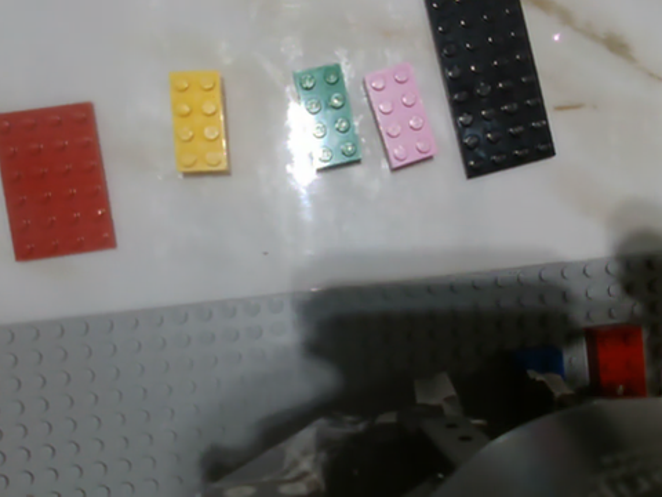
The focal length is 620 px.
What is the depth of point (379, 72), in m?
0.21
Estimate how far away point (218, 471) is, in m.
0.21
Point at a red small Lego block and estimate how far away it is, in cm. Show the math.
Pixel: (46, 137)
Edges: (41, 109), (66, 254)
Span in pixels = sqrt((66 - 41)^2 + (254 - 109)^2) = 147 px
Physical span ≈ 4.8 cm
Depth = focal length * physical span / span in pixels = 620 * 4.8 / 147 = 20.2 cm
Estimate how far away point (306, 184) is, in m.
0.21
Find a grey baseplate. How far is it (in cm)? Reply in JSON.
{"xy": [80, 406], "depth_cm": 21.0}
